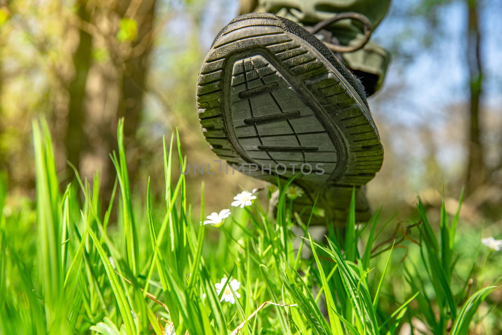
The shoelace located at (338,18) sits 34.8 centimeters from the camera.
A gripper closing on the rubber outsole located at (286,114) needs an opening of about 9.7 centimeters.
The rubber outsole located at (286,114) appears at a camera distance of 29.4 centimeters.
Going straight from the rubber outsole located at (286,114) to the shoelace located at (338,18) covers 10.9 centimeters.
